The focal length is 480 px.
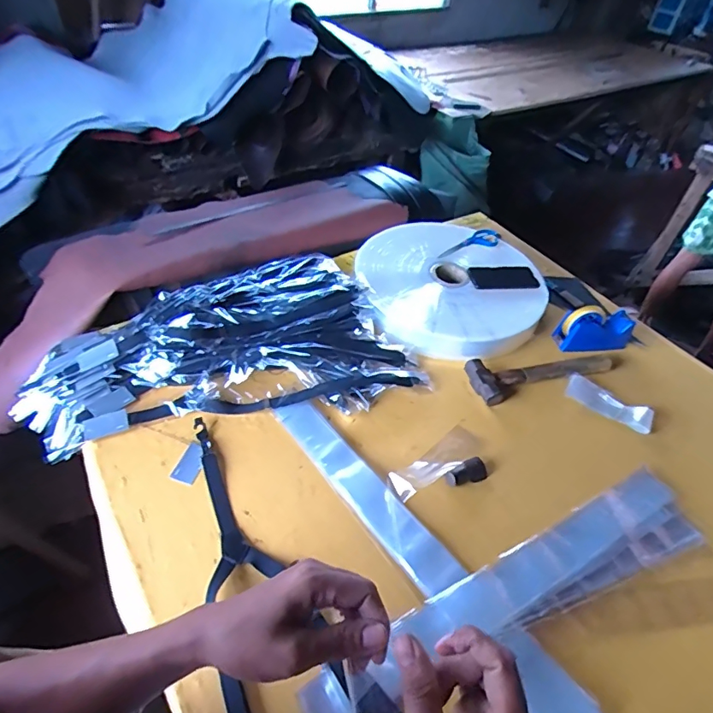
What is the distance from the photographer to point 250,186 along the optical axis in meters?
1.852

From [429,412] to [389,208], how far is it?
2.101 feet

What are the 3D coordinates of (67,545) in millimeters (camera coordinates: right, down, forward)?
(-892, 583, 1477)

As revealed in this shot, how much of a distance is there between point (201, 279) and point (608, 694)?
3.342 ft

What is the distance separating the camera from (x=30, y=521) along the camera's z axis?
1422 millimetres

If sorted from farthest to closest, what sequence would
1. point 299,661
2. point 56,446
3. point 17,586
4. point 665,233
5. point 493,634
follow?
point 665,233 > point 17,586 > point 56,446 > point 493,634 > point 299,661

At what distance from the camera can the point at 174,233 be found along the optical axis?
3.861 ft

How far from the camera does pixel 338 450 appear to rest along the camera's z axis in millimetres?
830

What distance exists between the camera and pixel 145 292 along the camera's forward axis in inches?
40.71

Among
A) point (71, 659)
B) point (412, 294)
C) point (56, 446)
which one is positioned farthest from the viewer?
point (412, 294)

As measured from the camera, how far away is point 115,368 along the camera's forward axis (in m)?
0.882

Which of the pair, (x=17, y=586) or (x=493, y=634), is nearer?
(x=493, y=634)

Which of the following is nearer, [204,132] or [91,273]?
[91,273]

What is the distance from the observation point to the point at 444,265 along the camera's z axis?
3.726 feet

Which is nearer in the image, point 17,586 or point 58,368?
point 58,368

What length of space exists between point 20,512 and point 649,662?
5.134 feet

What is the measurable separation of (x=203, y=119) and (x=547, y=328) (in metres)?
1.252

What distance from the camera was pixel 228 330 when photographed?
3.061 feet

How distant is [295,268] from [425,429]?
1.598 ft

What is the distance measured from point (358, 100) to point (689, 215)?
1.453m

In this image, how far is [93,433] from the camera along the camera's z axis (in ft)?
2.703

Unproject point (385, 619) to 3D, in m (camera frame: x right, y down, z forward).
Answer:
(0.020, 0.183, 0.332)

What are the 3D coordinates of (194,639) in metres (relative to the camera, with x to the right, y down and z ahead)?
(-0.112, 0.196, 0.331)
